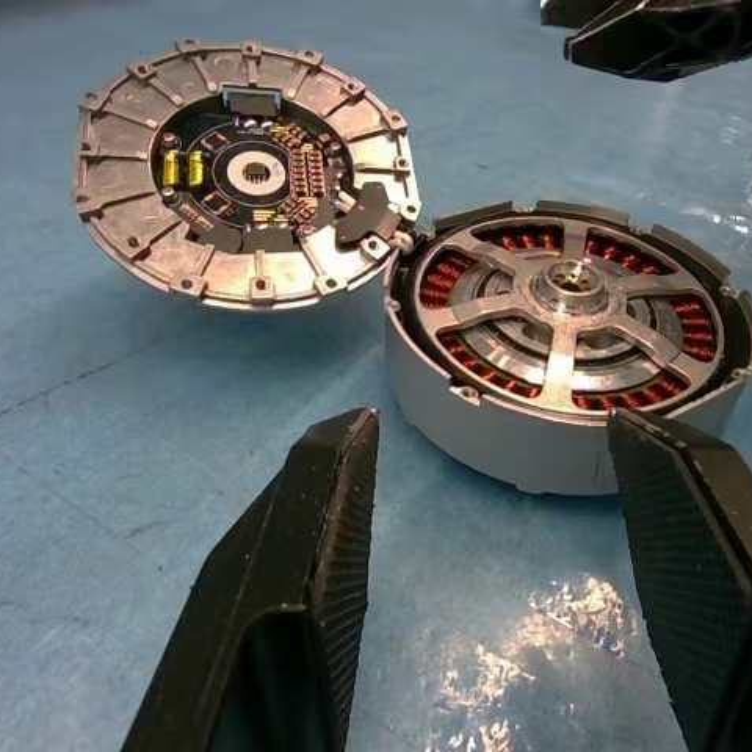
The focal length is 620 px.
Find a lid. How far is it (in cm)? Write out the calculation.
Pixel: (246, 179)
Endpoints: (77, 163), (415, 188)
Span in pixels = √((415 - 77)² + (188 - 163)²) = 339 px
Actual span ≈ 9.2 cm
Depth = focal length × actual span / span in pixels = 620 × 9.2 / 339 = 16.8 cm
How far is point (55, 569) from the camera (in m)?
0.130
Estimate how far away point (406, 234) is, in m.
0.174
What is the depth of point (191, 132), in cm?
17.7
